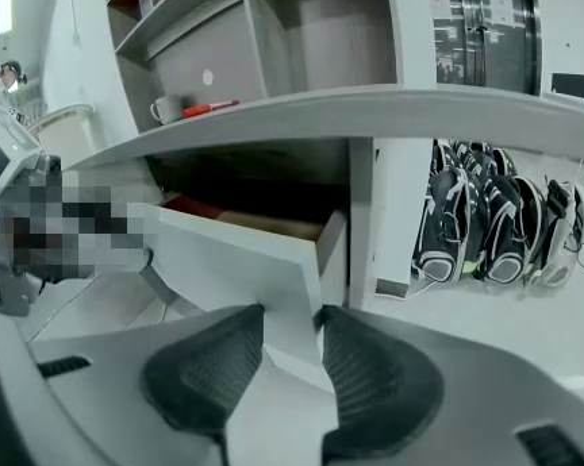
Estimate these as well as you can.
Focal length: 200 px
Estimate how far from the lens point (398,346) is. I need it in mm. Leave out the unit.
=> 68
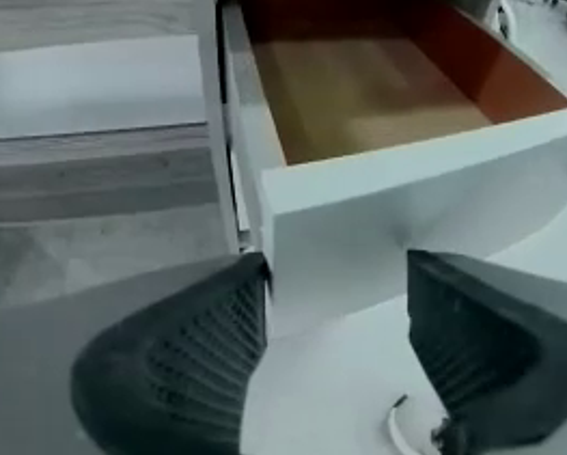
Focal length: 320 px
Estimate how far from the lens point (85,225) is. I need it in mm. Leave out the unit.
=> 492
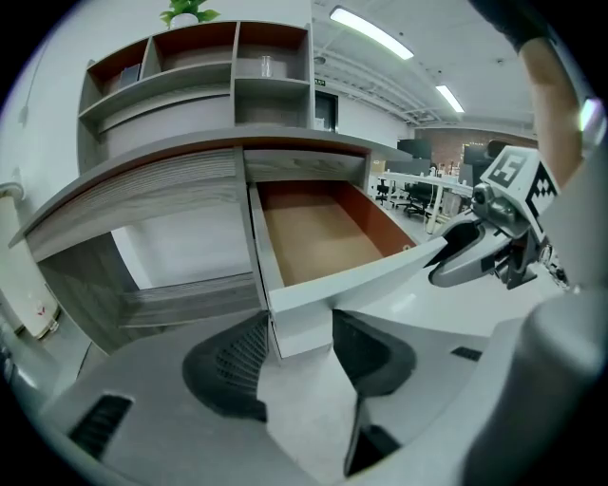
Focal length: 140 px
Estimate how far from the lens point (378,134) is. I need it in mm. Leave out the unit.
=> 3233
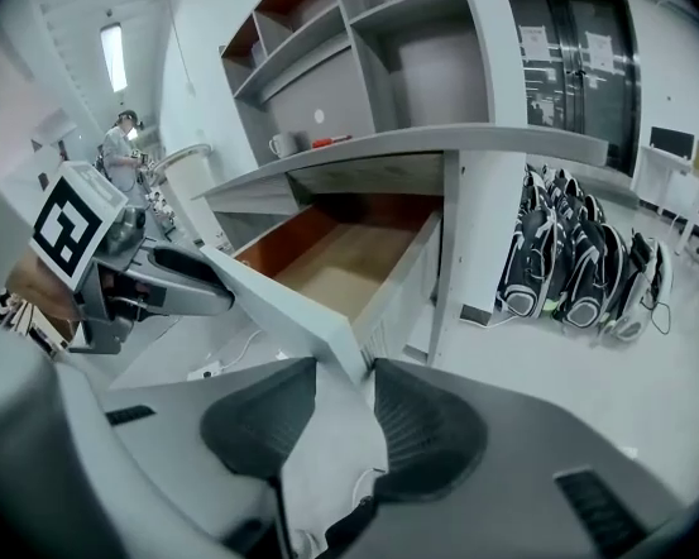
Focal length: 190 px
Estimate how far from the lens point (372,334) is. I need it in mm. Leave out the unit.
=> 108
